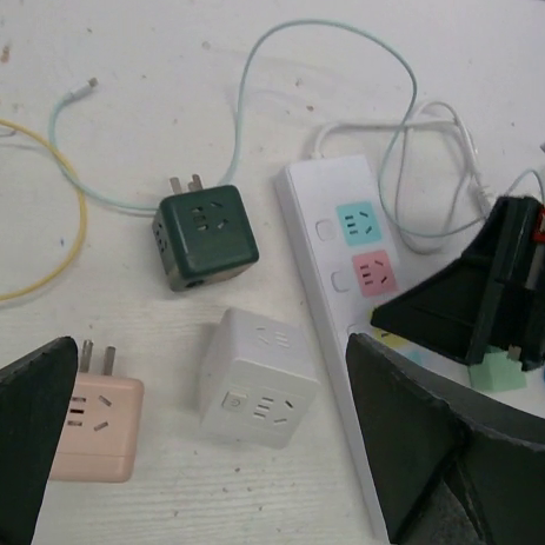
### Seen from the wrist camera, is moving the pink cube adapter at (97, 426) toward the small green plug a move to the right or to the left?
right

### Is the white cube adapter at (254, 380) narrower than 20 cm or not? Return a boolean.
true

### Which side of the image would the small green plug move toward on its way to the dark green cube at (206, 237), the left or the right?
left

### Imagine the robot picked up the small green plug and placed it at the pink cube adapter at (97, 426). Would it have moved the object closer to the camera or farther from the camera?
closer

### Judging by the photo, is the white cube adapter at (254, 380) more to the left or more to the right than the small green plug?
left

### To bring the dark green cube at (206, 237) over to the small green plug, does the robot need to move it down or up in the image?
down

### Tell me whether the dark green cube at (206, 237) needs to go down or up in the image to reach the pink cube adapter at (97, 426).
down

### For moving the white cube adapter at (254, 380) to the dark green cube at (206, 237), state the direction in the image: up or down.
up

